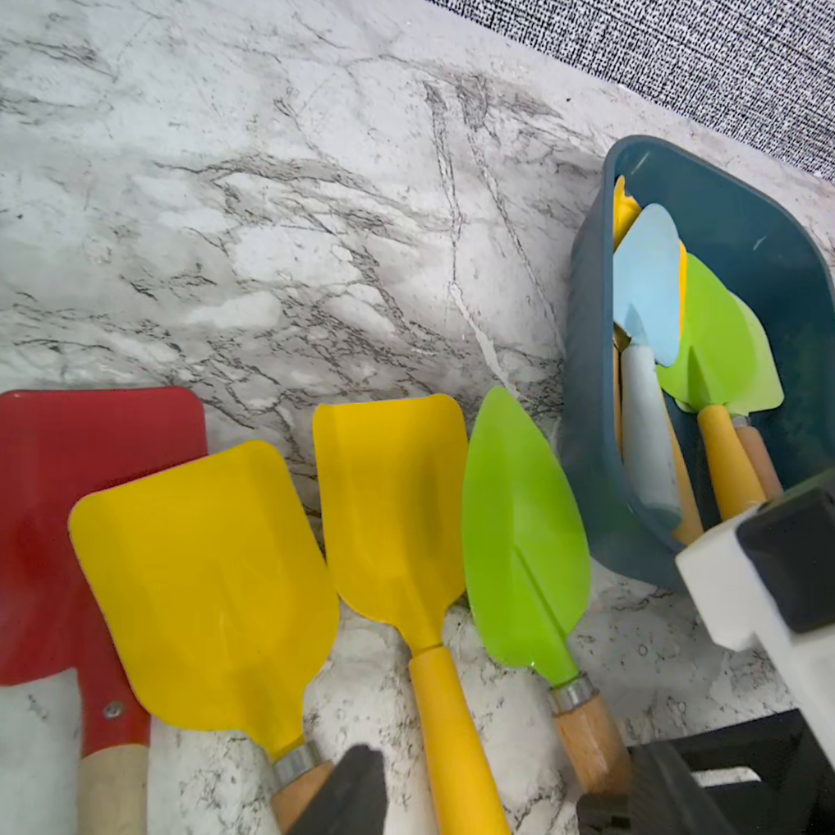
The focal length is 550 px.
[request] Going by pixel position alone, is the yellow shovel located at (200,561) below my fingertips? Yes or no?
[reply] No.
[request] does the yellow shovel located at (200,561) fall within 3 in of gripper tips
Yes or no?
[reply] No.
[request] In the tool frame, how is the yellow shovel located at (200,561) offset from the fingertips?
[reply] 4.0 in left; 1.1 in down; 3.5 in forward.
